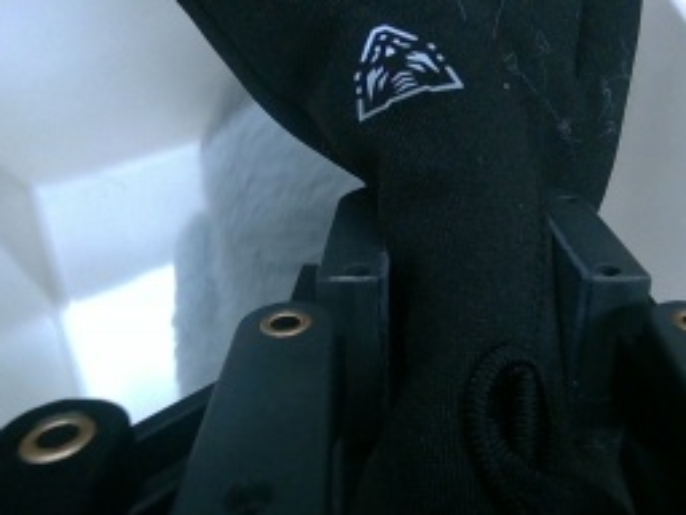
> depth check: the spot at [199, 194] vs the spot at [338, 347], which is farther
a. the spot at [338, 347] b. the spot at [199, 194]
b.
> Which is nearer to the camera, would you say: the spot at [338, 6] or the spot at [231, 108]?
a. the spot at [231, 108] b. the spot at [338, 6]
b.
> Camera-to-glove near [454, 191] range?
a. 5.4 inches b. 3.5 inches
b.
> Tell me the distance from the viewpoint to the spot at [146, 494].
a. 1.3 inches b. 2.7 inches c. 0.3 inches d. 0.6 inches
b.
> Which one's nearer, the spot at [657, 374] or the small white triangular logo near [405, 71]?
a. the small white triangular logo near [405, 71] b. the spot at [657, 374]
b.
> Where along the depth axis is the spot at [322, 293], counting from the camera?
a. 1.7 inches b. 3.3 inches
b.
